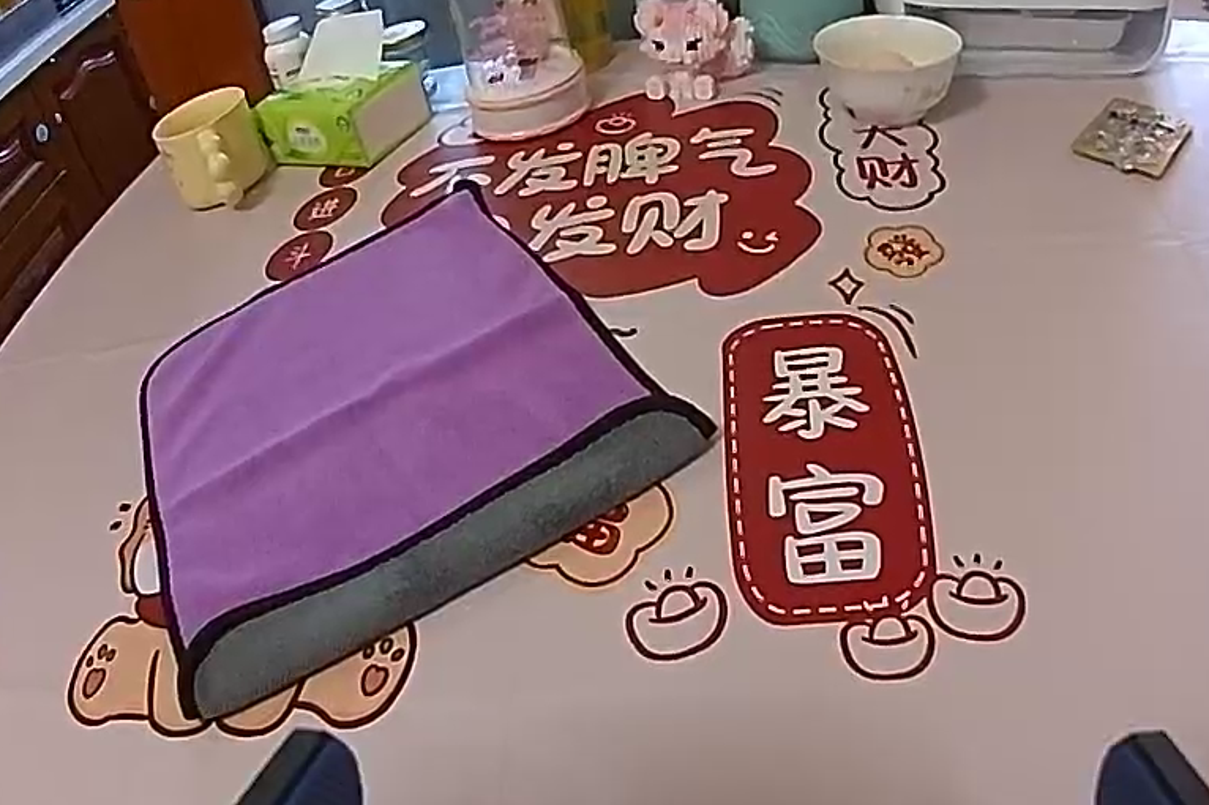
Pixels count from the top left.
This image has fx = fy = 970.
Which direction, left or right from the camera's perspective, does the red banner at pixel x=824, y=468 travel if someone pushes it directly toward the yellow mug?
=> Left
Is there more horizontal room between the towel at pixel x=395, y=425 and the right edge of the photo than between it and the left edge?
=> Yes
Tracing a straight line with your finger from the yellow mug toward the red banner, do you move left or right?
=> Right
